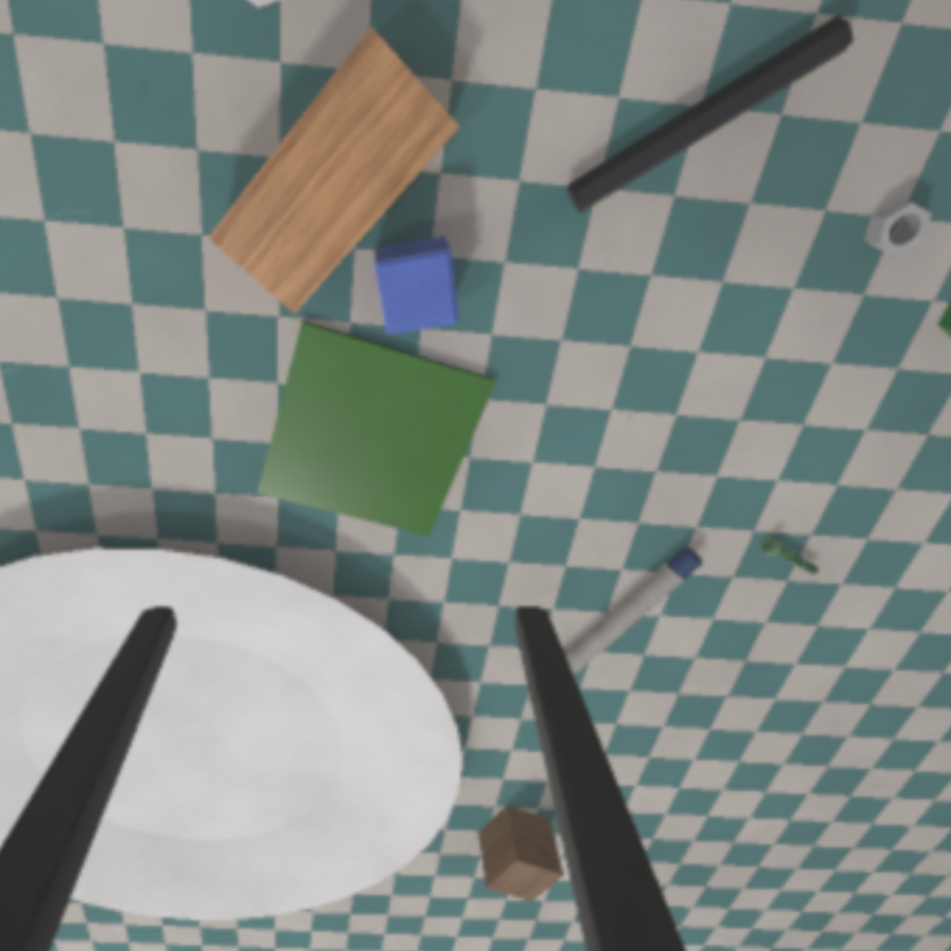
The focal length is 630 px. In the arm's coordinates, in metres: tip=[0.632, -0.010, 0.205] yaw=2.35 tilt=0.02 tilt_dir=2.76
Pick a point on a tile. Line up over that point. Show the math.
Tile: pixel (371, 430)
Where the gripper would land: (359, 387)
Error right in the image ≈ 0.003 m
Error up in the image ≈ -0.017 m
Image right, in the arm's axes = (cos(yaw), sin(yaw)) = (cos(2.35), sin(2.35)) = (-0.703, 0.711)
Image up, in the arm's axes = (-sin(yaw), cos(yaw)) = (-0.711, -0.703)
Move = error right × image right + error up × image up = 0.003 × (-0.703, 0.711) + (-0.017) × (-0.711, -0.703) = (0.010, 0.014) m
New position = tip + move = (0.632, -0.010) + (0.010, 0.014) = (0.642, 0.004) m
Distance to move = √(0.010² + 0.014²) = 0.017 m
Lined up before the move (within 0.02 m)? 0.017 < 0.02, so yes
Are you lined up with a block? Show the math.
Block: pixel (416, 284)
Where the gripper would land: (359, 387)
Error right in the image ≈ 0.018 m
Error up in the image ≈ 0.038 m
Image right, in the arm's axes = (cos(yaw), sin(yaw)) = (cos(2.35), sin(2.35)) = (-0.703, 0.711)
Image up, in the arm's axes = (-sin(yaw), cos(yaw)) = (-0.711, -0.703)
Move = error right × image right + error up × image up = 0.018 × (-0.703, 0.711) + 0.038 × (-0.711, -0.703) = (-0.040, -0.014) m
New position = tip + move = (0.632, -0.010) + (-0.040, -0.014) = (0.592, -0.024) m
Distance to move = √((-0.040)² + (-0.014)²) = 0.042 m
Lined up (within 0.02 m)? 0.042 ≥ 0.02, so no
